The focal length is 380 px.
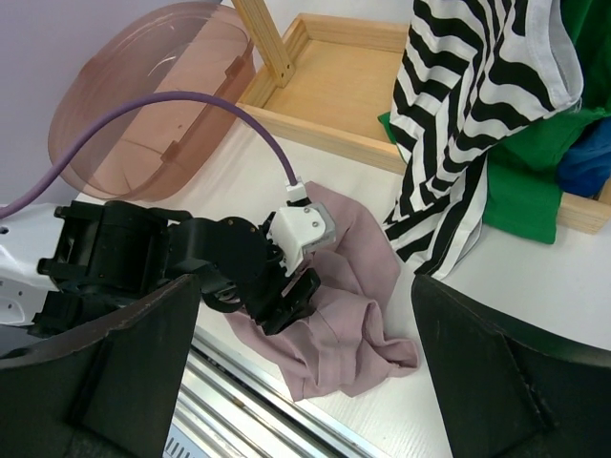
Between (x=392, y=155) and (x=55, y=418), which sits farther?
(x=392, y=155)

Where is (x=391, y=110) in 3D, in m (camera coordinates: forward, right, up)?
(0.557, 0.123, 0.183)

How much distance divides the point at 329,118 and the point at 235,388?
451 millimetres

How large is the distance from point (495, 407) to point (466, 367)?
0.64 inches

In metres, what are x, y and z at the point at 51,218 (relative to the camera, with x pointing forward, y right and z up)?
(0.292, -0.204, 0.012)

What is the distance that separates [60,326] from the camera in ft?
1.650

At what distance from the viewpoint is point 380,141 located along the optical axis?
53.2 cm

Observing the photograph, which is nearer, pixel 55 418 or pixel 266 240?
pixel 55 418

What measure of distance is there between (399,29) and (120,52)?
56.1 cm

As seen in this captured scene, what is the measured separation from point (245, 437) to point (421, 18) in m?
0.583

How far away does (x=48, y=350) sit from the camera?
7.6 cm

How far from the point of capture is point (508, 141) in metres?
0.412

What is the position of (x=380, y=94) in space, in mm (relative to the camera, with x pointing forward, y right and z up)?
(625, 119, 232)

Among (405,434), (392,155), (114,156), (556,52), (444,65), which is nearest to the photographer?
(556,52)

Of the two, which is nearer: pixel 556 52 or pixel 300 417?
pixel 556 52

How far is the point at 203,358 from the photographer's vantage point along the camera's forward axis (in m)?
0.548

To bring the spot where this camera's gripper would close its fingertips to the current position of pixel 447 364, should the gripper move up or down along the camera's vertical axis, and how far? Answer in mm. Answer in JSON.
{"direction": "down", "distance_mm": 21}

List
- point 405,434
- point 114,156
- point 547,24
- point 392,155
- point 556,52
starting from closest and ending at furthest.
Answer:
point 547,24
point 556,52
point 405,434
point 392,155
point 114,156

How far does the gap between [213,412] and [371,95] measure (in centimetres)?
54.7

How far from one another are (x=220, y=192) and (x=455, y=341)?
1.956ft

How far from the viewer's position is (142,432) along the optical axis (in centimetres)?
9.9

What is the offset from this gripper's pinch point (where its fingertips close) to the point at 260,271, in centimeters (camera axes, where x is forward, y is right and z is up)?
(15.8, -3.8, -1.2)

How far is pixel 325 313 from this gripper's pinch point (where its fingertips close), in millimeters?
330

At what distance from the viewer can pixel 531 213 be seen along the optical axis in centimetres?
43.8

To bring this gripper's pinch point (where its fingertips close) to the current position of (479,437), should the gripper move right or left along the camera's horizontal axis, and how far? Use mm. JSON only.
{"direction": "right", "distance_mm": 44}

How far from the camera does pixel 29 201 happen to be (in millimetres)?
282

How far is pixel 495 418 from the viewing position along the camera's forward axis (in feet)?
0.276
